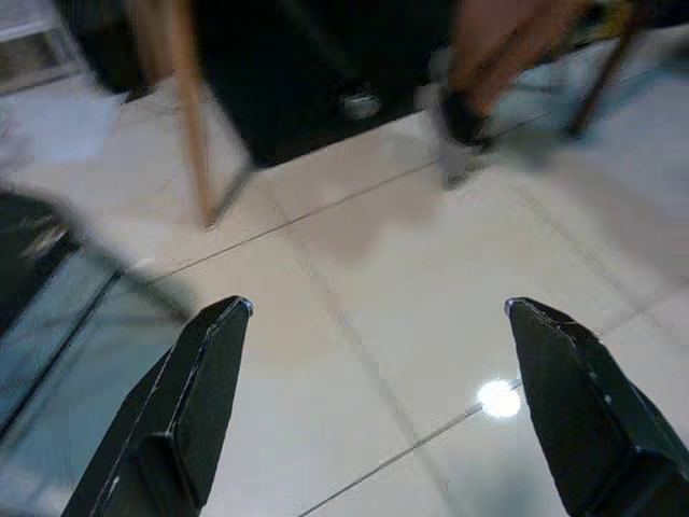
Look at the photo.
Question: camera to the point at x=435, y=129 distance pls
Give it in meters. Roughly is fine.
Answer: 0.92 m.

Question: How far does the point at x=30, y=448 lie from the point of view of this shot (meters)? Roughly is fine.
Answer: 0.76 m.

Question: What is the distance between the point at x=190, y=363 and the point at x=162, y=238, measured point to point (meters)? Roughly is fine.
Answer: 0.97 m.

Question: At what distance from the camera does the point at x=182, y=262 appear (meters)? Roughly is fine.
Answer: 0.93 m.

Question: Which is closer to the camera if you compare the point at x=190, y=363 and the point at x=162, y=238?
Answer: The point at x=190, y=363.

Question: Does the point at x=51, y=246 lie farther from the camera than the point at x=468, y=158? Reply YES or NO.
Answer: NO.

